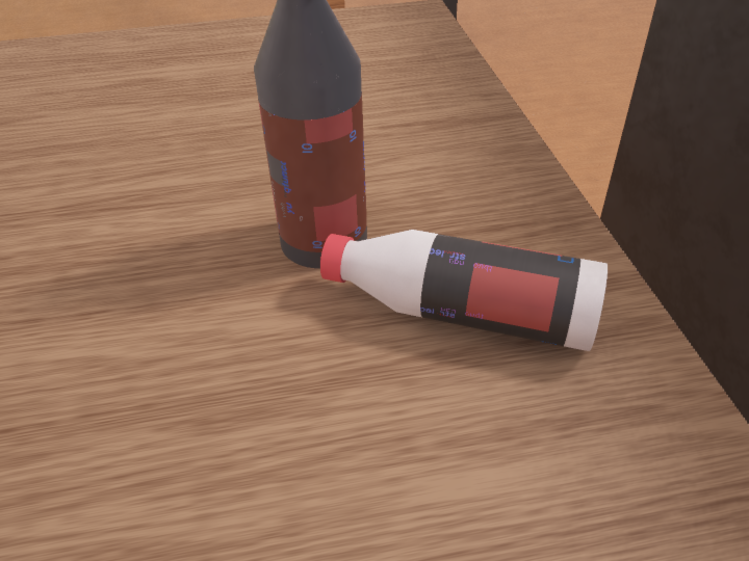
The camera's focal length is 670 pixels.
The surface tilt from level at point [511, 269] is 20°.
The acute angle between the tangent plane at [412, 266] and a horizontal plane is 40°.
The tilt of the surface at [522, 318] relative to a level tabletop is 80°.
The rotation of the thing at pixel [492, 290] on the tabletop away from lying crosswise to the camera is 17°.
